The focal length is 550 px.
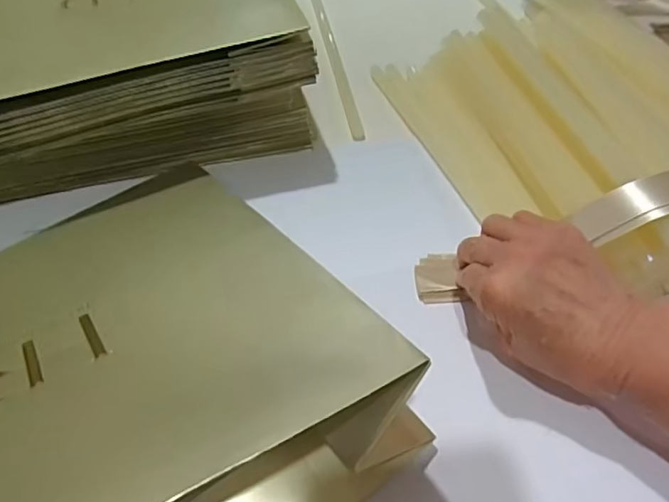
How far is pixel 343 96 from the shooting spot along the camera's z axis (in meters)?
0.534

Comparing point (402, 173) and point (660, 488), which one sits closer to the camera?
point (660, 488)

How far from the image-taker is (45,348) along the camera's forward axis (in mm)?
306

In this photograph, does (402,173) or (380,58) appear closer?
(402,173)

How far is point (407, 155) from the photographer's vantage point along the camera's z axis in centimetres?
46.8

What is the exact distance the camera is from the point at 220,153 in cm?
47.6

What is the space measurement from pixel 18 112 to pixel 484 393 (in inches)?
14.07

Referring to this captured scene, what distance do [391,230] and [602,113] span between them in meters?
0.241

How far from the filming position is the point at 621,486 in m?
0.272

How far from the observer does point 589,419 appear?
301 mm

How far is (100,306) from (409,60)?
1.272 feet

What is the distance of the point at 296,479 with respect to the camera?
28.0cm

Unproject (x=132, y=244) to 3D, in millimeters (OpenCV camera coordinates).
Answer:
(-135, -4, 380)

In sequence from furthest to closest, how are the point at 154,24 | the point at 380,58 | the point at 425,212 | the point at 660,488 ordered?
1. the point at 380,58
2. the point at 154,24
3. the point at 425,212
4. the point at 660,488

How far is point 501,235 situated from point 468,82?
238mm

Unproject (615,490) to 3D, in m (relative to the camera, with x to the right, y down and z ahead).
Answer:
(0.141, 0.120, 0.270)

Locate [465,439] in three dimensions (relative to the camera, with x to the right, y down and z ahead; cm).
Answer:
(7.2, 10.3, 29.8)

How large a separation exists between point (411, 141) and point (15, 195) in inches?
13.15

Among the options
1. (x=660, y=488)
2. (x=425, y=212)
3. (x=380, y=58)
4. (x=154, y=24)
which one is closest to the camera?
(x=660, y=488)

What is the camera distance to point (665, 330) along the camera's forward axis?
0.845 feet

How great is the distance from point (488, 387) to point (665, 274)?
0.135 metres

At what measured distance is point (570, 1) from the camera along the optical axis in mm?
617

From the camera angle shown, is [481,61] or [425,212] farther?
[481,61]
